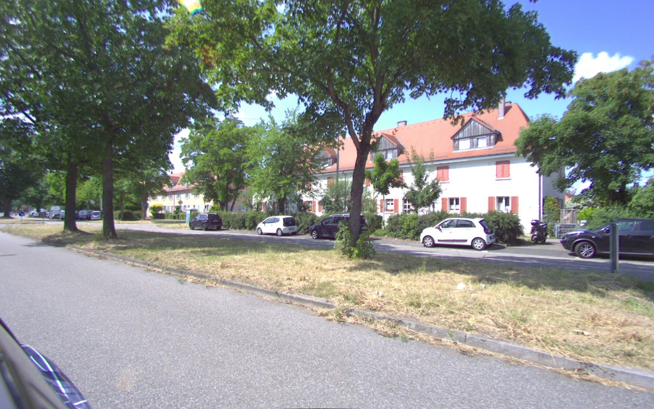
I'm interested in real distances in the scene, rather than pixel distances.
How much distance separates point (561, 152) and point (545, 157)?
3160mm

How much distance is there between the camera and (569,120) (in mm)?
15803

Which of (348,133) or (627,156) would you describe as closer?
(348,133)

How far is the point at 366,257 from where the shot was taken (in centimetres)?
935

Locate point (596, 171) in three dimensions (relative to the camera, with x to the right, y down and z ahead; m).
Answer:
(14.65, -1.62, 18.10)

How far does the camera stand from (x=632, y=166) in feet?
48.9

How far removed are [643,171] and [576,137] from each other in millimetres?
2843

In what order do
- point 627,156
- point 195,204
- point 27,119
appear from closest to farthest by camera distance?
point 627,156, point 27,119, point 195,204

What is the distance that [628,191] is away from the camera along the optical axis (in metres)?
16.2

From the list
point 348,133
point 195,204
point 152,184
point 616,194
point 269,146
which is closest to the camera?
point 348,133

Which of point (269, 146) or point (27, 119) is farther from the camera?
point (269, 146)

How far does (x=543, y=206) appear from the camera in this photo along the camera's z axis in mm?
25319

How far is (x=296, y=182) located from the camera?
27.8 metres

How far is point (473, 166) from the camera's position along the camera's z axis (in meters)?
29.0

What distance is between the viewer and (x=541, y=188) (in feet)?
83.2

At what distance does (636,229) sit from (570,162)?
4.68 metres

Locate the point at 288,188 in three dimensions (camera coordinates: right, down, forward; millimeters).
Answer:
(-2726, -1203, 27727)

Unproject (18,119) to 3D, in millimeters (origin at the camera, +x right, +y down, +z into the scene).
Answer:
(-16894, -4535, 18905)

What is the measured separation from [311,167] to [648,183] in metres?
21.4

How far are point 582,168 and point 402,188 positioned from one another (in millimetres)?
10220

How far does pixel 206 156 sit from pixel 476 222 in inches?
1251

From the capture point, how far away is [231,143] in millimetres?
39226
